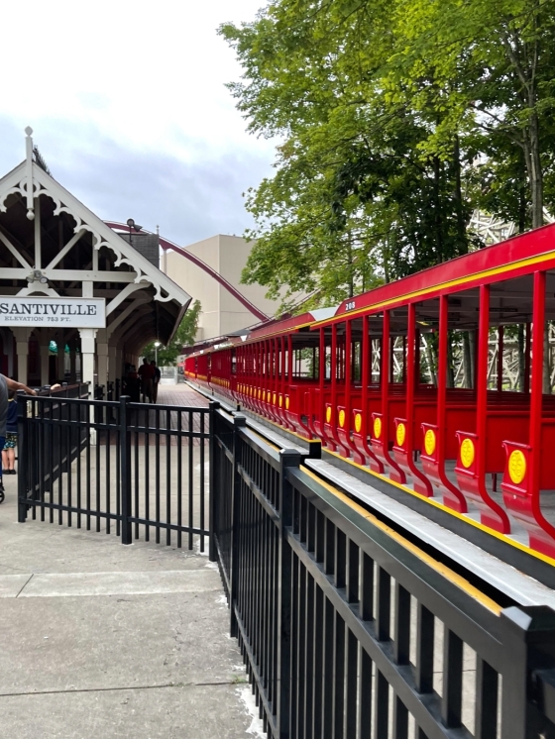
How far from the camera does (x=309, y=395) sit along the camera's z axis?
43.7 feet

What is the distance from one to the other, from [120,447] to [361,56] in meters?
14.3

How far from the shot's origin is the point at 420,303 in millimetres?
8211

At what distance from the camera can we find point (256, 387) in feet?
68.4

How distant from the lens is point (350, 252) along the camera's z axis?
2564 cm

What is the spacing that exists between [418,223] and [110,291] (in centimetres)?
938

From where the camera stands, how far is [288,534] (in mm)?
2734

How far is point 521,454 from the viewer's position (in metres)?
5.11

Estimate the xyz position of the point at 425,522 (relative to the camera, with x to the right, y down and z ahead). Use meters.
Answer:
(1.41, 1.46, 6.84)

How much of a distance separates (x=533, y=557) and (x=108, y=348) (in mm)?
17879

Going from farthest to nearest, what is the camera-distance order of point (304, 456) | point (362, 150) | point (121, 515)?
point (362, 150) > point (121, 515) > point (304, 456)

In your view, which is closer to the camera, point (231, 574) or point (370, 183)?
point (231, 574)

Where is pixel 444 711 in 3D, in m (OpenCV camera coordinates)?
(0.30, 0.62, 1.28)

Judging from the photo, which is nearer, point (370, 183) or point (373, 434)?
point (373, 434)

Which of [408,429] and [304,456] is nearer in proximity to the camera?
[304,456]

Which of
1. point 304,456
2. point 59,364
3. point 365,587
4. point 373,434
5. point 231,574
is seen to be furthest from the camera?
point 59,364

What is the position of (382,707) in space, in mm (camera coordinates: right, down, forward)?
(245, 792, 1657)

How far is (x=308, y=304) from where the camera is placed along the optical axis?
102ft

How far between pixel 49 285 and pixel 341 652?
15917mm

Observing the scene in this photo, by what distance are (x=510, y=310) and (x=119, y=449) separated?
208 inches

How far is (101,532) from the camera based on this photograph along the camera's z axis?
747 cm

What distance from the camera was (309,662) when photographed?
242 centimetres

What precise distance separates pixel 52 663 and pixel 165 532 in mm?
3515
